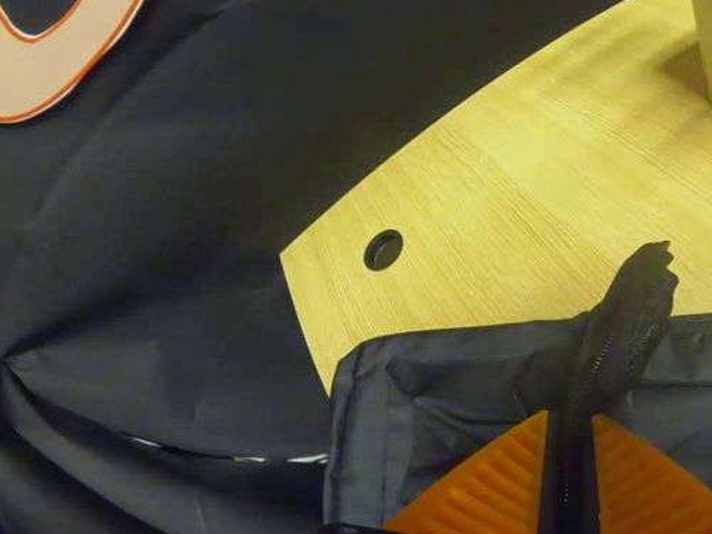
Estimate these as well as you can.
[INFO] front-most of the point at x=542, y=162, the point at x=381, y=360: point at x=381, y=360
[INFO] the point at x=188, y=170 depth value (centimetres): 52
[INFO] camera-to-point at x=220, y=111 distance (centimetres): 47
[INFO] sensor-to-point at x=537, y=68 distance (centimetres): 53
